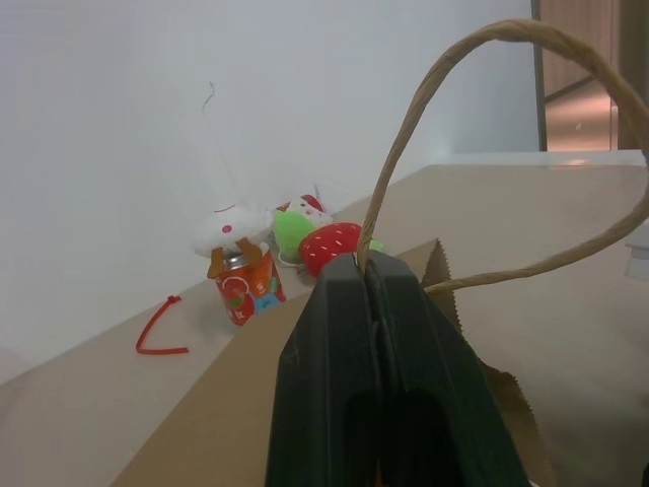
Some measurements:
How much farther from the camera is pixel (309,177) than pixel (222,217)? 288 millimetres.
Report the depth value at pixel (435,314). 68 millimetres.
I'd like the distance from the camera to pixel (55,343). 499 millimetres.
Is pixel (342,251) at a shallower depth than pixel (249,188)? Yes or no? Yes.
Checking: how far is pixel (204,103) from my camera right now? 575 millimetres.
